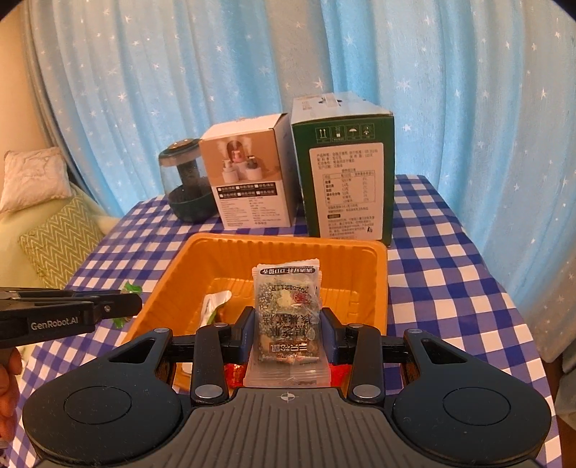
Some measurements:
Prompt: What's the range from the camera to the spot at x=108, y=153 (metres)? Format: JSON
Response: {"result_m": 0.973}

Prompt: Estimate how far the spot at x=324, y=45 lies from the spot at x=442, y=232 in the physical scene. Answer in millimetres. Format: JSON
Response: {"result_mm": 441}

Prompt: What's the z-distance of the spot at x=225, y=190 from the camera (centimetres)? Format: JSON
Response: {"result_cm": 46.4}

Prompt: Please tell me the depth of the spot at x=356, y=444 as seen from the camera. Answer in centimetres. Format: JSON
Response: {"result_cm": 4.0}

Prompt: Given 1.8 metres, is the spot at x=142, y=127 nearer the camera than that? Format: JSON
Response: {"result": true}

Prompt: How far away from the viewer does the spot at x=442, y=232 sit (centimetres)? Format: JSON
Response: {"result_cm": 40.4}

